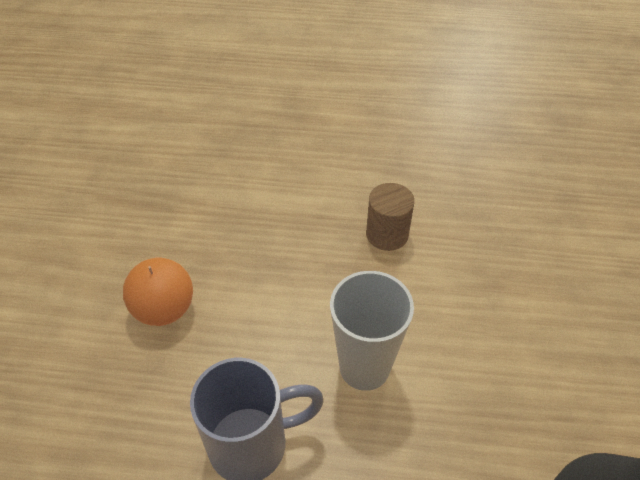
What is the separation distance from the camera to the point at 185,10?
100.7 centimetres

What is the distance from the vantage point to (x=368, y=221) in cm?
70.0

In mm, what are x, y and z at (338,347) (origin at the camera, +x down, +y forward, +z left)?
(95, 565, -16)

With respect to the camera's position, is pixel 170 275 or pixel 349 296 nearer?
pixel 349 296

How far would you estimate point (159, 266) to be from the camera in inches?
24.56

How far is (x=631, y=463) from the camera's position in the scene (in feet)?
1.084

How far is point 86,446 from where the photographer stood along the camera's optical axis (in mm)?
577

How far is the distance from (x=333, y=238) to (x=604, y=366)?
30.7 cm

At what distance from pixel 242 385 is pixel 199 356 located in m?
0.094

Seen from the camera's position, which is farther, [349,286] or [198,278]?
[198,278]

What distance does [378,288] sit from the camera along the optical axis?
0.568 m

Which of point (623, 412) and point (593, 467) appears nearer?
point (593, 467)

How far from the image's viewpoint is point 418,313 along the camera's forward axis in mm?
662

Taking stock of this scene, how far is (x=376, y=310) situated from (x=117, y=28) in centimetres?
65.5

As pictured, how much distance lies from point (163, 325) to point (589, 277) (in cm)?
45.4

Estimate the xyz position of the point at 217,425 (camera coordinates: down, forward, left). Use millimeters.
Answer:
(169, 584, 93)

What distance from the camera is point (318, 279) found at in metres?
0.689
